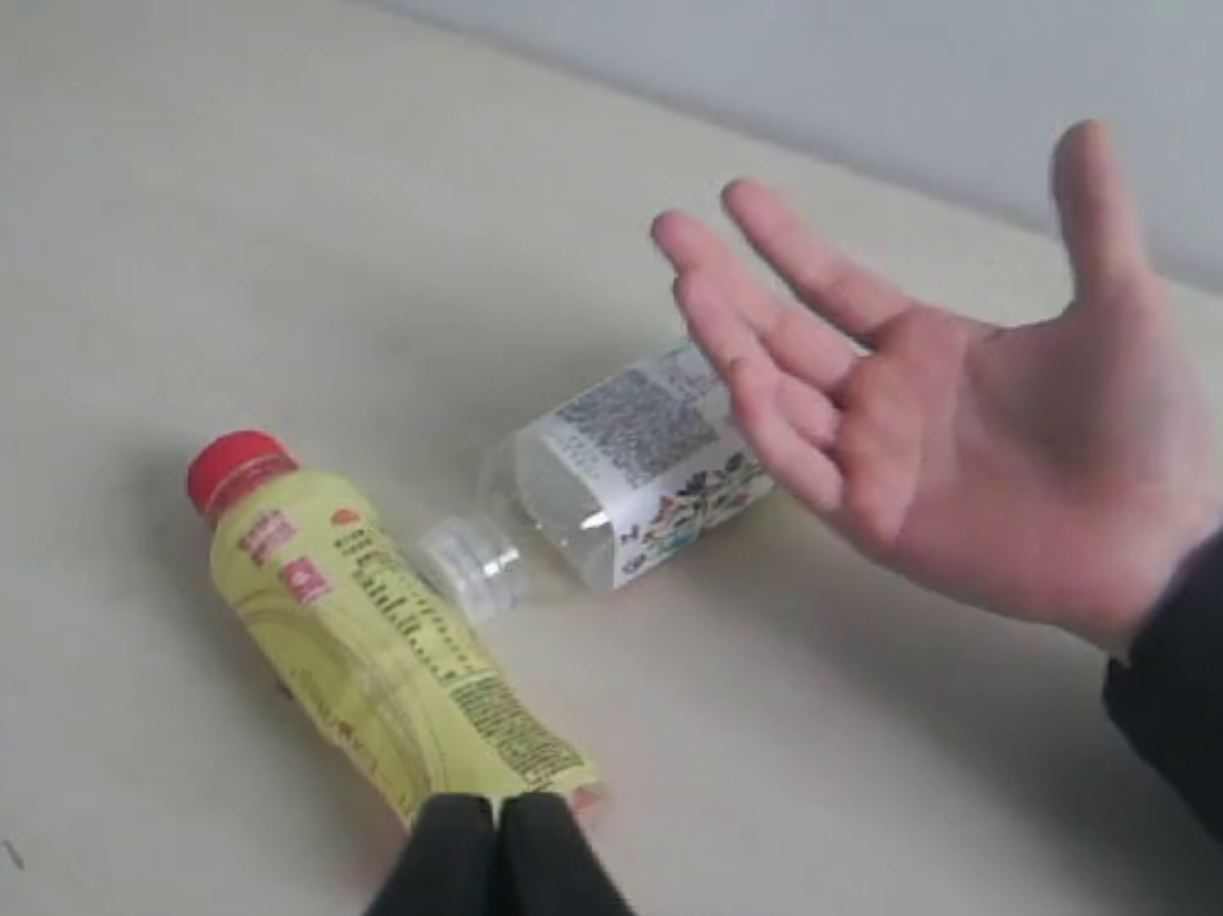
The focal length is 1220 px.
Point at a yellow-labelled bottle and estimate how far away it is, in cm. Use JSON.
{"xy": [384, 657], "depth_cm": 38.9}
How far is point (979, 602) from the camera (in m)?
0.359
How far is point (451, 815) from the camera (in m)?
0.109
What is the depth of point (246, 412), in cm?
53.5
